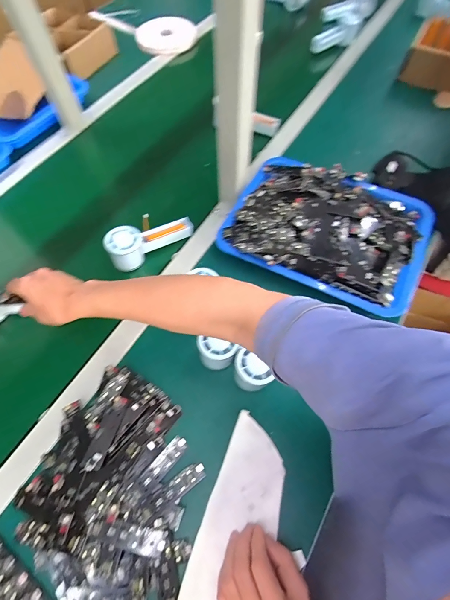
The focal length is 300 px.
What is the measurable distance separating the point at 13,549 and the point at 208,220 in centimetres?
56.2

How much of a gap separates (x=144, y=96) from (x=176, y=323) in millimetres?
679

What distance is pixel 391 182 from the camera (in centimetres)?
59.4

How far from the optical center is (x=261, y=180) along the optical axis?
1.956 ft

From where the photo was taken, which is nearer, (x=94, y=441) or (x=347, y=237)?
(x=94, y=441)

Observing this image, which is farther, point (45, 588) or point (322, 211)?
point (322, 211)

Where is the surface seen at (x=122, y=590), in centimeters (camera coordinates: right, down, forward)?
(-11.6, 32.9, 34.1)

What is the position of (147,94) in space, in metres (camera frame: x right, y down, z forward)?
(-0.193, -0.510, 0.748)

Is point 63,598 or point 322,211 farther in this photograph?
point 322,211

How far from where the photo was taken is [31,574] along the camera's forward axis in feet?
1.158

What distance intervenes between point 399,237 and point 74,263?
693mm

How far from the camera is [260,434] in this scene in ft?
1.358

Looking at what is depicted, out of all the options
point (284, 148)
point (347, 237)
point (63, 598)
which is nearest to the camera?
point (63, 598)

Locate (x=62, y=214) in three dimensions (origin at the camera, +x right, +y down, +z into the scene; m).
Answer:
(-0.387, -0.202, 0.716)

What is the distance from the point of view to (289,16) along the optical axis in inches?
40.29

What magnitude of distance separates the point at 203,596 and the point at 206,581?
13mm

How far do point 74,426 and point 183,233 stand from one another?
14.10 inches

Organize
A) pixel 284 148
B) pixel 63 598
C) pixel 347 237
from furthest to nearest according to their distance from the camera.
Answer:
pixel 284 148, pixel 347 237, pixel 63 598

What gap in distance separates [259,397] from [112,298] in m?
0.244

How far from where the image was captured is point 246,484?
0.390m

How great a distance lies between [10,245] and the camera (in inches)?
26.91

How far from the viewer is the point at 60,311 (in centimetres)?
39.2

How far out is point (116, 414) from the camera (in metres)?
0.421
